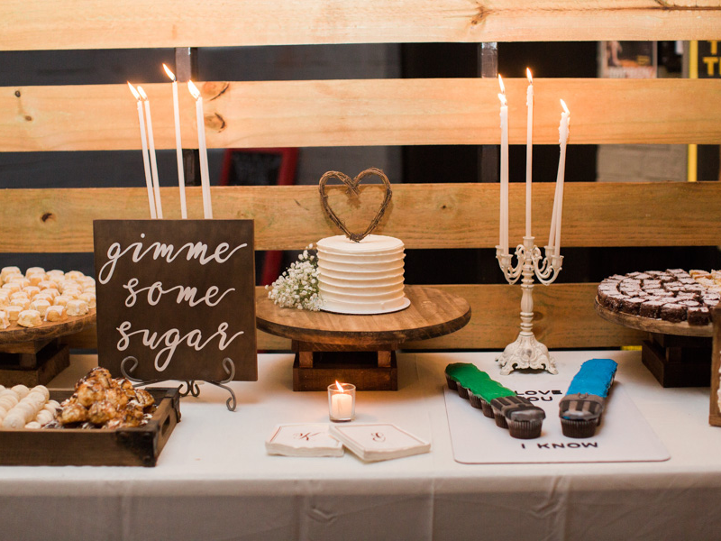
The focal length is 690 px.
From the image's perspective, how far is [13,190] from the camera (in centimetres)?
231

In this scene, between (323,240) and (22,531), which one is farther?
(323,240)

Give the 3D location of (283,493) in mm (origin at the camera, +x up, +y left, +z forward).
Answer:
(-470, 163, 1451)

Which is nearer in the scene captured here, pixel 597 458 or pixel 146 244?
pixel 597 458

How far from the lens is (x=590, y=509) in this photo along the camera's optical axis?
1.47 metres

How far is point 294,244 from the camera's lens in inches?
91.7

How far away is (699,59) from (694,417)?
138 centimetres

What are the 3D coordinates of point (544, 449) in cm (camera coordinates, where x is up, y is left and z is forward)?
(-40, -42, 155)

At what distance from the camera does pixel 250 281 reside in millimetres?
1774

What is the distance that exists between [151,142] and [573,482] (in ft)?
4.54

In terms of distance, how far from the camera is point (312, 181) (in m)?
2.52

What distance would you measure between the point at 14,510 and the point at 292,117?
54.9 inches

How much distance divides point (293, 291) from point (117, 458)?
0.71 m

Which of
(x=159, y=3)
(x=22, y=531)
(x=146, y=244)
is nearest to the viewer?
(x=22, y=531)

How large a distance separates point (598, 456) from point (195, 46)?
1.72 metres

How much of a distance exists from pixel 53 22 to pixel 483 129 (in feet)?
4.75

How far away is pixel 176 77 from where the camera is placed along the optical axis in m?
2.30

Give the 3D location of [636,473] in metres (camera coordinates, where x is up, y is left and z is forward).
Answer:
(-0.43, -0.59, 1.46)

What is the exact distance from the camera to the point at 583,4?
2209 mm

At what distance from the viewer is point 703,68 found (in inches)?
96.6

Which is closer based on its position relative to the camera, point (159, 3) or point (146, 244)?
point (146, 244)

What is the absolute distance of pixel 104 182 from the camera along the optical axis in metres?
2.58

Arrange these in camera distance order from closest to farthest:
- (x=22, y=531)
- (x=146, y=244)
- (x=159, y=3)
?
(x=22, y=531) < (x=146, y=244) < (x=159, y=3)
